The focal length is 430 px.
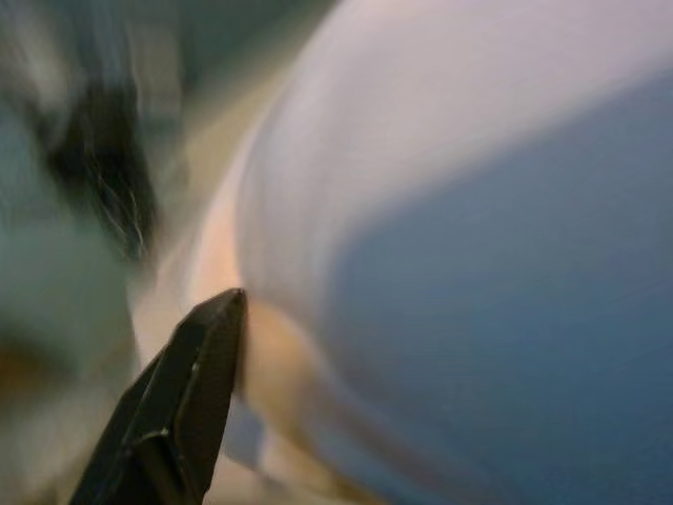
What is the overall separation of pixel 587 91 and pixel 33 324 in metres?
1.010

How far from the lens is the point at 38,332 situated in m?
0.843

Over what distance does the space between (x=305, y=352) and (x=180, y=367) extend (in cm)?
2.6

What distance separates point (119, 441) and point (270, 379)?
0.110 ft

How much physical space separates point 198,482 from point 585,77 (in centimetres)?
11.3

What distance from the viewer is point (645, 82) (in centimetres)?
8.9

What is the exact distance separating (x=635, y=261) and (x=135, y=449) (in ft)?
0.316

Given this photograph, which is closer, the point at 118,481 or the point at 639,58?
the point at 118,481

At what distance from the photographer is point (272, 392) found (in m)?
0.094

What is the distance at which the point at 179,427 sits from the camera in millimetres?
71

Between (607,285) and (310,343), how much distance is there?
0.200ft

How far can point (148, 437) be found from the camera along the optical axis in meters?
0.067

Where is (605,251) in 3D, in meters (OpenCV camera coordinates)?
(0.053, 0.001, 0.084)

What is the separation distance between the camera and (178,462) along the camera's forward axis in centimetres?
7.0

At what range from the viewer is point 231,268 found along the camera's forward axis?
11.4cm

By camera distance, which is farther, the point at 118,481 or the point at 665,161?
the point at 665,161

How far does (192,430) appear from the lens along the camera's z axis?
0.245 feet

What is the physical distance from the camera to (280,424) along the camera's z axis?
0.324ft

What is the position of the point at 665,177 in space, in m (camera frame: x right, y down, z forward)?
(0.067, -0.014, 0.086)

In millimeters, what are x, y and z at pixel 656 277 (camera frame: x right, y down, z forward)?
(62, 6, 81)

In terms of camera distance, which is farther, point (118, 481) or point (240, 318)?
point (240, 318)
